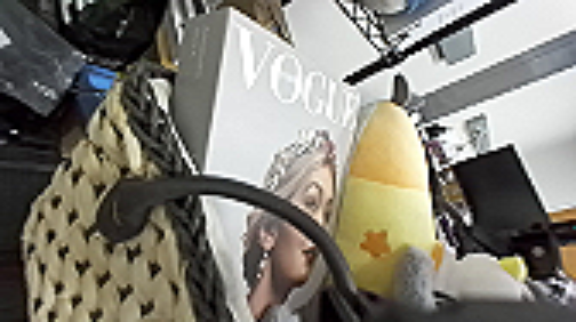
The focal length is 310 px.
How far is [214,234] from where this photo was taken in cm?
16.7

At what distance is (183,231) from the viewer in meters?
0.14

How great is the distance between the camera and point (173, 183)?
13.6 centimetres

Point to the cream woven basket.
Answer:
[94, 248]

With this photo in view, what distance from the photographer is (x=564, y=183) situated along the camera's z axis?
298.4 centimetres
